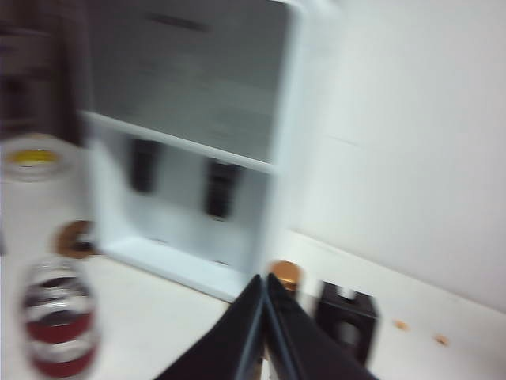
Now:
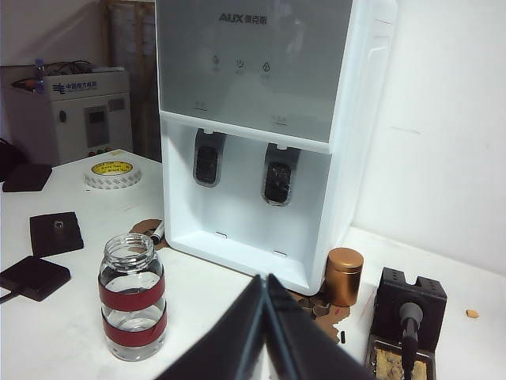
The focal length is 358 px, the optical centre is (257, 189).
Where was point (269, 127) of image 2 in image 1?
[208, 141]
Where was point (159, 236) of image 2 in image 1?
[91, 242]
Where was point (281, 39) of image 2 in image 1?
[223, 49]
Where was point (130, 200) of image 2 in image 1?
[60, 198]
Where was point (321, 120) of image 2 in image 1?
[263, 138]
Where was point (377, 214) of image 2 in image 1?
[320, 218]
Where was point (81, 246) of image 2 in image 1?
[0, 254]
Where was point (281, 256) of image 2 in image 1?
[223, 266]
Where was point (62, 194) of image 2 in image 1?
out of view
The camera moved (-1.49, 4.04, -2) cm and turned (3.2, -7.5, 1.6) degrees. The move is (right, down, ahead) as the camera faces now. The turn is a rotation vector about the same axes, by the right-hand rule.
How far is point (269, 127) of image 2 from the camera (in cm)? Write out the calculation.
Match in image 1: (208, 141)
Lens distortion: small
With the camera's turn undone = (208, 141) rotated by (-3.2, 7.5, -1.6) degrees = (254, 162)
Shift in y = 162 - 127 = 35 px
Pixels from centre = 162 - 189 = -27 px
Depth = (focal length · move down - pixels from centre · move ahead) / shift = (358 · 4.04 - (-27) · (-2)) / 35 = (1446.32 - 54) / 35 = 1392.32 / 35 = 39.8 cm
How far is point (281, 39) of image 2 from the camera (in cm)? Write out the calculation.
Match in image 1: (223, 49)
Lens distortion: small
With the camera's turn undone = (223, 49) rotated by (-3.2, 7.5, -1.6) degrees = (267, 72)
Shift in y = 72 - 39 = 33 px
Pixels from centre = 72 - 189 = -117 px
Depth = (focal length · move down - pixels from centre · move ahead) / shift = (358 · 4.04 - (-117) · (-2)) / 33 = (1446.32 - 234) / 33 = 1212.32 / 33 = 36.7 cm
